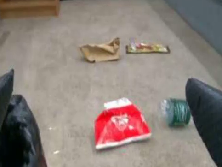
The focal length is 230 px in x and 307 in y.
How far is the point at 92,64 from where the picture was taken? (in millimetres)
Roughly 1021 millimetres from the viewpoint.

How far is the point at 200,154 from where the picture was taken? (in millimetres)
Roughly 661 millimetres from the viewpoint.

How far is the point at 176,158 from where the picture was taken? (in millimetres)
Roughly 646 millimetres from the viewpoint.

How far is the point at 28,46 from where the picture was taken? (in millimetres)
Roughly 1153 millimetres from the viewpoint.

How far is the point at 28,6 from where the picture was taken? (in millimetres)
Roughly 1466 millimetres from the viewpoint.

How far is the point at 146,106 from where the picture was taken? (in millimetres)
Roughly 811 millimetres from the viewpoint.

